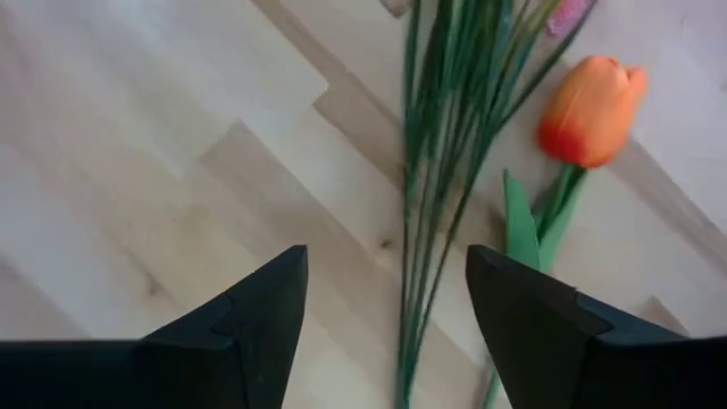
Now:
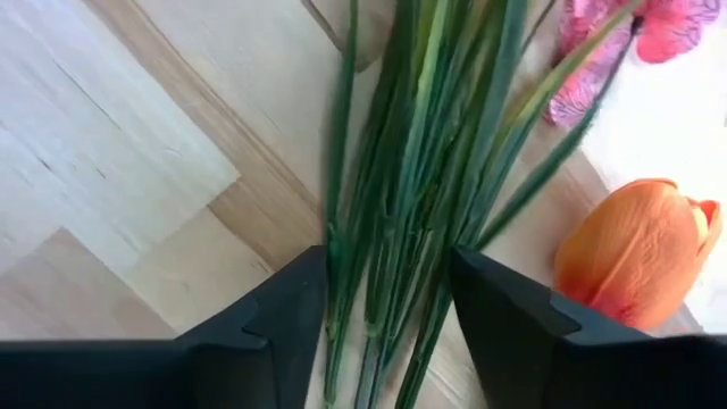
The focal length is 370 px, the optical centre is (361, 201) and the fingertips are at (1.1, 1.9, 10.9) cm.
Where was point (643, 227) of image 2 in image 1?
[582, 88]
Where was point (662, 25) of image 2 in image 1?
out of view
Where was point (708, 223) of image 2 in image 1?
[629, 79]
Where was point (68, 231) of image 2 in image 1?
[242, 121]
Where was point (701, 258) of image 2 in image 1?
[625, 102]
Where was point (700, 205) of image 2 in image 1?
[628, 68]
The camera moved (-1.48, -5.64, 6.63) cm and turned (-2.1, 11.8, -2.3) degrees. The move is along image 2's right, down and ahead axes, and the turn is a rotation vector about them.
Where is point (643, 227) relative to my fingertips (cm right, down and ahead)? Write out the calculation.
Same point in image 1: (582, 88)
Lens distortion: small
Corrected for the turn = (582, 88) rotated by (2.1, -11.8, 2.3) degrees = (495, 91)
Shift in x = 495 - 643 = -148 px
Pixels from centre = 495 - 361 = 134 px
Depth = (focal length × move right - pixels from centre × move ahead) / shift = (370 × (-1.48) - 134 × 6.63) / (-148) = (-547.6 - 888.42) / (-148) = -1436.02 / (-148) = 9.7 cm
Right of the camera = (x - centre x) × depth / focal length = (643 - 361) × 9.7 / 370 = 7.4 cm
Down from the camera = (y - centre y) × depth / focal length = (227 - 201) × 9.7 / 370 = 0.7 cm
Offset = (right, down, depth) - fingertips = (7.4, 0.7, 9.7) - (1.1, 1.9, 10.9) = (6.3, -1.2, -1.2) cm
If I closed now, would that point be between the fingertips? no
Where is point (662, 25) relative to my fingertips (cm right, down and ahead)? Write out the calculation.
Same point in image 1: out of view, so can't triangulate
Estimated depth ≈ 11.9 cm
Right of the camera ≈ 9.9 cm
Down from the camera ≈ -5.7 cm
Offset = (right, down, depth) - fingertips = (9.9, -5.7, 11.9) - (1.1, 1.9, 10.9) = (8.8, -7.6, 1.0) cm
If I closed now, would that point be between the fingertips? no
